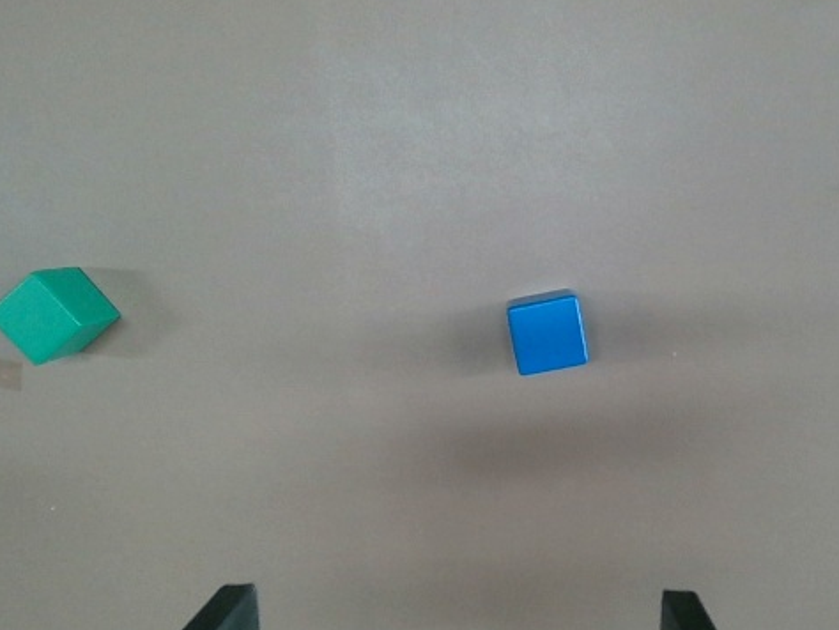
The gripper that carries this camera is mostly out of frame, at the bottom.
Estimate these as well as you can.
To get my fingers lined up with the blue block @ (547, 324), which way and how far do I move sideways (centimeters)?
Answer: Estimate: 3.9 cm right.
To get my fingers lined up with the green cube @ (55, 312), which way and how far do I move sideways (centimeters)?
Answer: Estimate: 30.4 cm left.
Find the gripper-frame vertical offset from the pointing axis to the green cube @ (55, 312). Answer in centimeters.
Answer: Move 5.3 cm up.
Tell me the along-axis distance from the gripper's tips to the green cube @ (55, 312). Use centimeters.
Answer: 32.2 cm ahead.
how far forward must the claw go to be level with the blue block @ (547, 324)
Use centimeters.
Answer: Looks like 31.8 cm.
